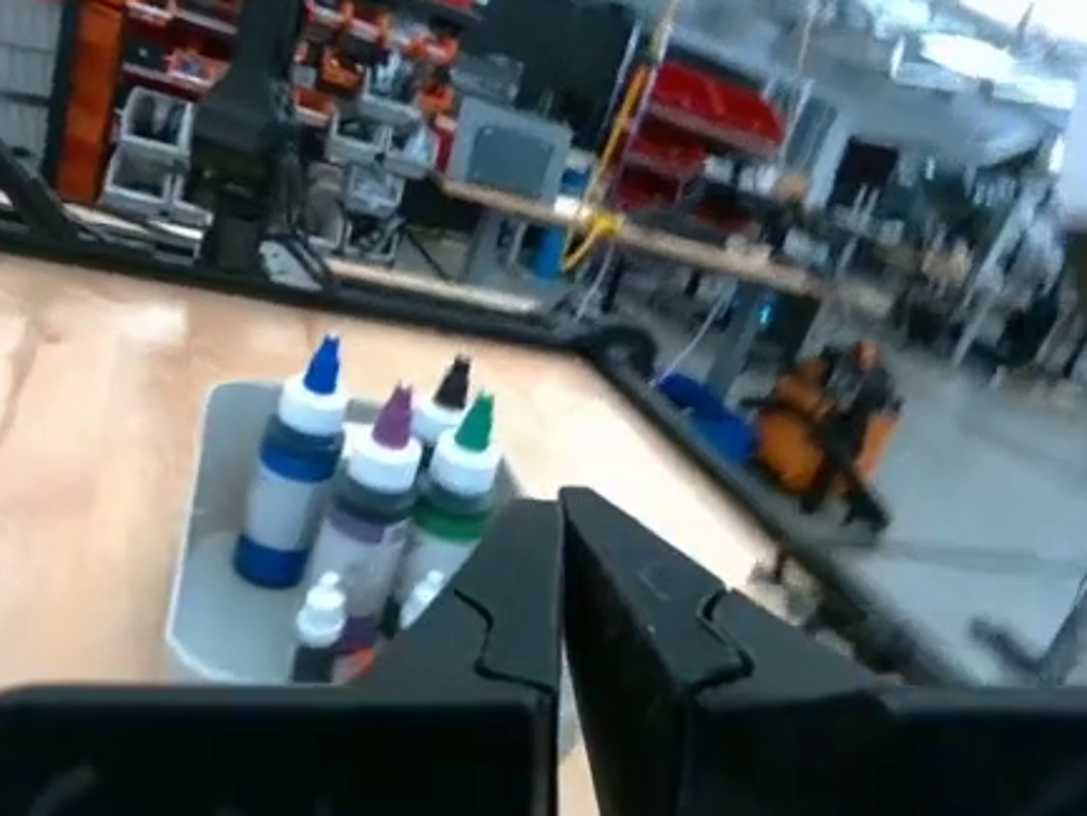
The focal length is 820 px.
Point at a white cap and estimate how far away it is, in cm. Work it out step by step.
Location: (320, 621)
Opposite edges: (321, 578), (321, 646)
Span in the image = 646 − 578 = 68 px
True span ≈ 2.5 cm
Depth = focal length × true span / span in the image = 820 × 2.5 / 68 = 30.1 cm
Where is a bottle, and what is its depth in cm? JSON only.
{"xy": [299, 450], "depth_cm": 33.9}
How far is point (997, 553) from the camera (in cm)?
303.4
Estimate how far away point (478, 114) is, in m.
2.281
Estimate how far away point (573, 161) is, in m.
2.575
